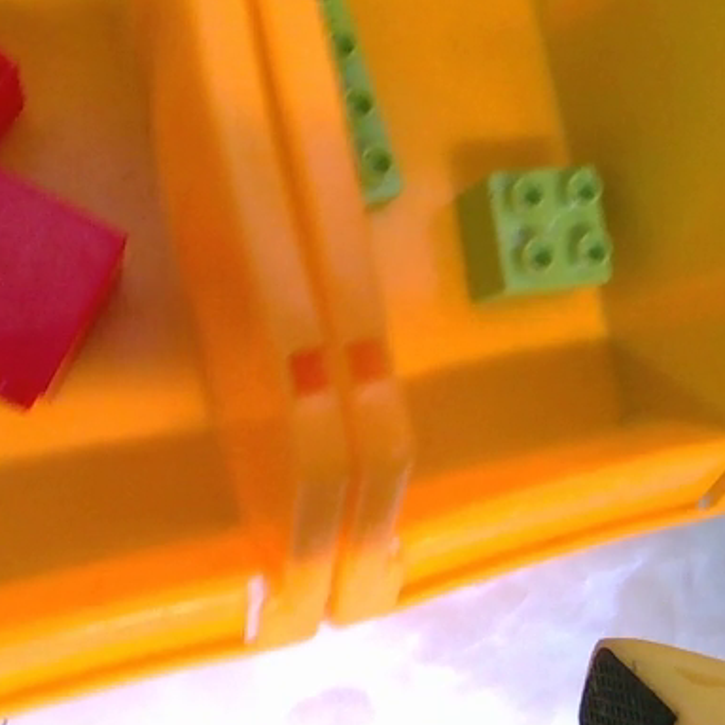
how far to strafe and how far to raise or lower to aim at the lime green lego at 375,158
a: right by 2.5 centimetres and up by 4.3 centimetres
b: left by 2.5 centimetres and up by 4.3 centimetres
c: left by 2.5 centimetres and down by 4.3 centimetres
d: right by 2.5 centimetres and down by 4.3 centimetres
Answer: a
how do i move the hand so it points straight at the small lime green plastic brick at 536,237, left/right and up/down
a: right by 6.7 centimetres and up by 2.5 centimetres
b: left by 6.7 centimetres and down by 2.5 centimetres
c: right by 6.7 centimetres and down by 2.5 centimetres
d: left by 6.7 centimetres and up by 2.5 centimetres
Answer: a
Which direction, left or right, aligns the end effector with the orange plastic bin at 646,402?
a: right
b: left
Answer: a
What forward advance puts the fingertips level with the small lime green plastic brick at 536,237?
a: 12.3 centimetres
b: 5.9 centimetres
Answer: a
How far ahead, along the approach direction, is the orange plastic bin at 646,402 from the gripper fingers?
a: 5.8 centimetres
b: 12.0 centimetres
Answer: b
How far forward is the lime green lego at 375,158, measured from the fingertips along where the gripper points?
a: 13.3 centimetres
b: 28.6 centimetres
Answer: a
